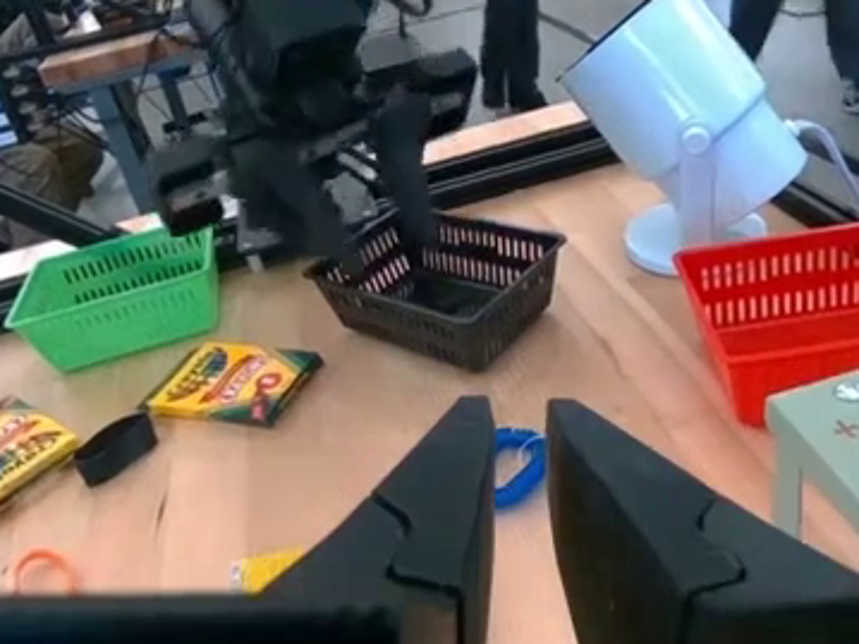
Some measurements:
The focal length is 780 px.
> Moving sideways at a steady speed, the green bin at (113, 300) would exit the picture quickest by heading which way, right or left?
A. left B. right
A
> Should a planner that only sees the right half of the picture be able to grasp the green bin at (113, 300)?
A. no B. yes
A
